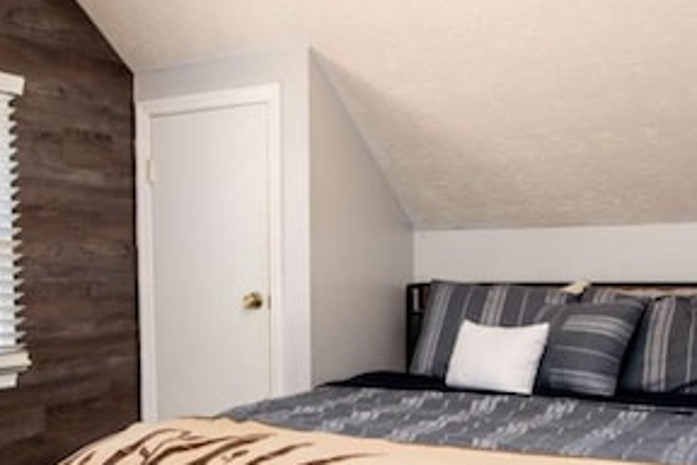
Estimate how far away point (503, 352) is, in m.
3.273
